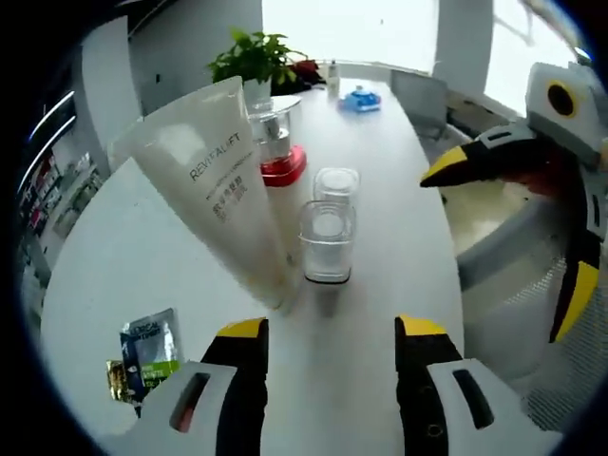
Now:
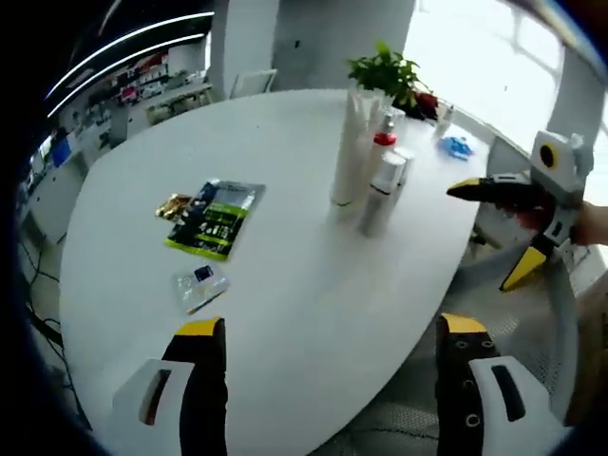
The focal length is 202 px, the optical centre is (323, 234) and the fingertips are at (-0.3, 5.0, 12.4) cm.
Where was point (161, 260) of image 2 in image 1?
out of view
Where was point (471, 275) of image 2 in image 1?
[474, 271]
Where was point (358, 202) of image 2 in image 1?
[293, 270]
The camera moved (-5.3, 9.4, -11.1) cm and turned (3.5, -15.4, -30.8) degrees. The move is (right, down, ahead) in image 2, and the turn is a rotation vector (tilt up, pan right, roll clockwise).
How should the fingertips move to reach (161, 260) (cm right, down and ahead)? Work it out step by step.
In image 1: out of view, so can't triangulate
Depth by eye ≈ 21.3 cm
Right of the camera ≈ -22.7 cm
Down from the camera ≈ 3.7 cm
From the fingertips = (right, down, depth) - fingertips = (-22.7, 3.7, 21.3) - (-0.3, 5.0, 12.4) = (-22.4, -1.3, 8.9) cm
Between the fingers? no
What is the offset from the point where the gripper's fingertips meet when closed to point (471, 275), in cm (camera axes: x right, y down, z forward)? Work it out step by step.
In image 1: (474, 271)
Lens distortion: too large to triangulate
Depth by eye ≈ 24.1 cm
Right of the camera ≈ 22.4 cm
Down from the camera ≈ 6.3 cm
From the fingertips = (right, down, depth) - fingertips = (22.4, 6.3, 24.1) - (-0.3, 5.0, 12.4) = (22.7, 1.3, 11.7) cm
Between the fingers? no
